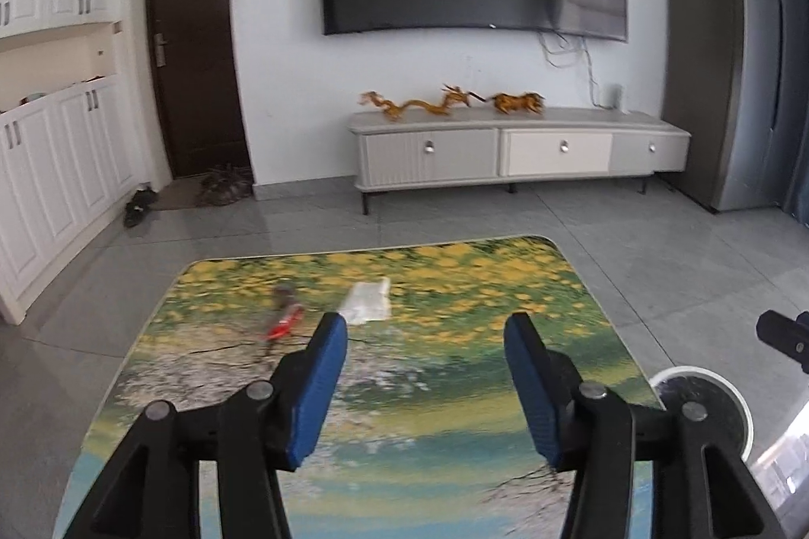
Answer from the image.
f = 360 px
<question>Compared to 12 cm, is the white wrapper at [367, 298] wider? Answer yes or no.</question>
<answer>No.</answer>
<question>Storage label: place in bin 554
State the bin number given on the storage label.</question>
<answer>Bin 554</answer>
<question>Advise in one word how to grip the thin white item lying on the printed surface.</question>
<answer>Gently</answer>
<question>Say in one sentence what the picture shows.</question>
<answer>The picture shows a robot gripper above a surface with a flowery landscape print in a home with a grey tiled floor.</answer>
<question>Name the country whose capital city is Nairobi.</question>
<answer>Nairobi is the capital city of Kenya.</answer>
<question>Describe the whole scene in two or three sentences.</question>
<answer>A black gripper with blue pads reaches over a surface printed with a colourful landscape, where a thin white item and a small red and dark item lie. Behind it is a grey tiled floor with a low cabinet against the wall, holding golden animal figures beneath a wall-mounted screen. White cupboards, a dark door and some shoes are on the left, and a round bin stands on the right.</answer>
